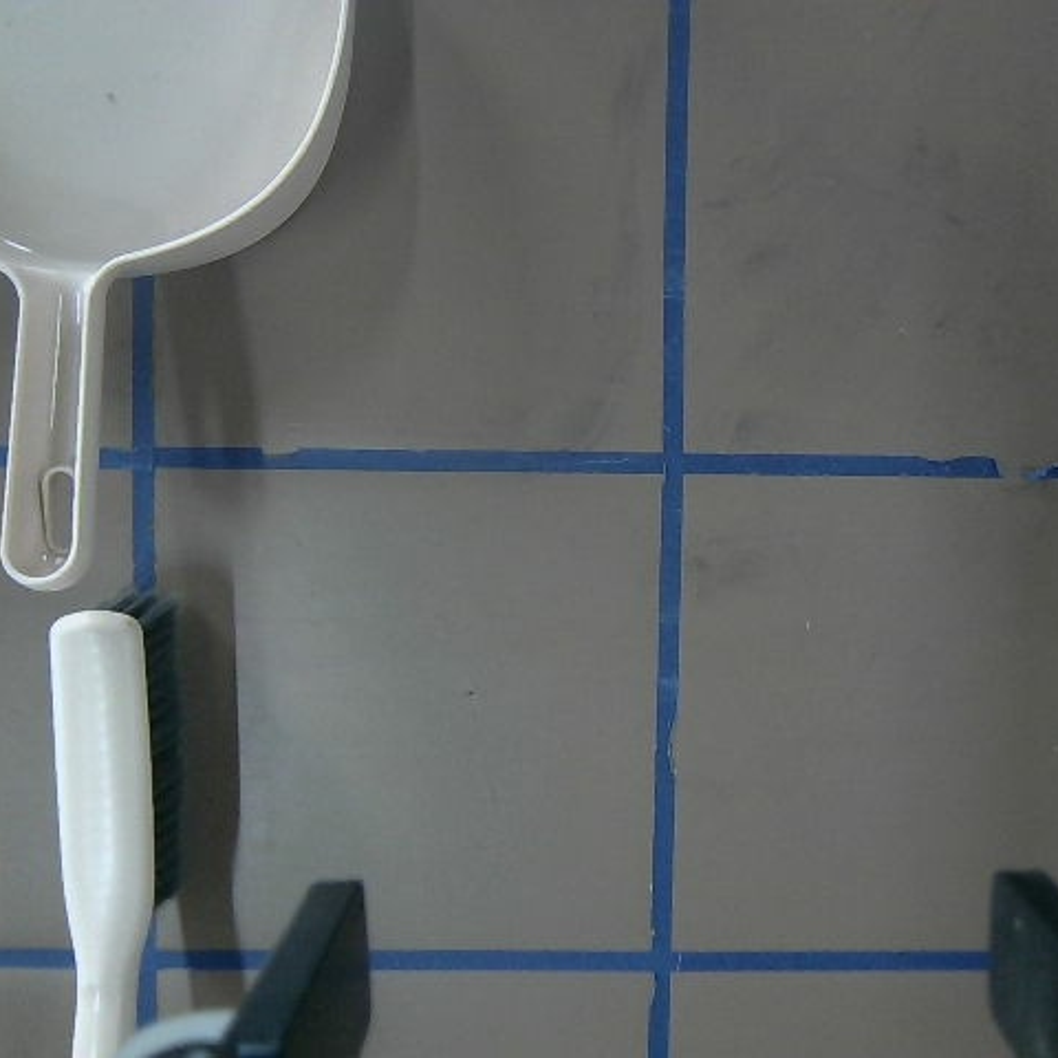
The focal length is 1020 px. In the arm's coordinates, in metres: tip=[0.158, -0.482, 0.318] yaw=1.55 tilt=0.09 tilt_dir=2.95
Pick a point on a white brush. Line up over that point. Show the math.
White brush: at (106, 816)
Spot straight below the gripper: (616, 653)
Error right in the image: about -0.217 m
Error up in the image: about -0.059 m
Image right, in the arm's axes = (cos(yaw), sin(yaw)) = (cos(1.55), sin(1.55)) = (0.021, 1.000)
Image up, in the arm's axes = (-sin(yaw), cos(yaw)) = (-1.000, 0.021)
Move = error right * image right + error up * image up = -0.217 * (0.021, 1.000) + (-0.059) * (-1.000, 0.021) = (0.054, -0.218) m
New position = tip + move = (0.158, -0.482) + (0.054, -0.218) = (0.212, -0.700) m
Length of the move = sqrt(0.054^2 + (-0.218)^2) = 0.225 m
Lined up before the move (within 0.02 m)? 0.225 >= 0.02, so no
